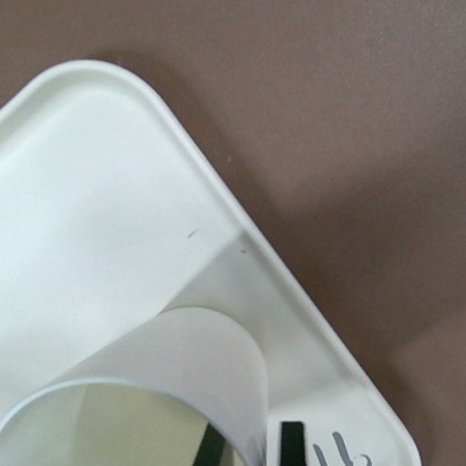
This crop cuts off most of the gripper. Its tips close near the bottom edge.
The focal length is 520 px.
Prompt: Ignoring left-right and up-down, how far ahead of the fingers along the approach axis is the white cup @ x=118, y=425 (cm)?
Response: 4.0 centimetres

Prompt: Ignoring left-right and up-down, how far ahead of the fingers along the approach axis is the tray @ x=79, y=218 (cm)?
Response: 4.9 centimetres

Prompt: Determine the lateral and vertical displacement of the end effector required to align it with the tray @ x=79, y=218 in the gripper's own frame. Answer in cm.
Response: left 7.0 centimetres, up 7.1 centimetres

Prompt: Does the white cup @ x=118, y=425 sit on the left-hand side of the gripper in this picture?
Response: yes

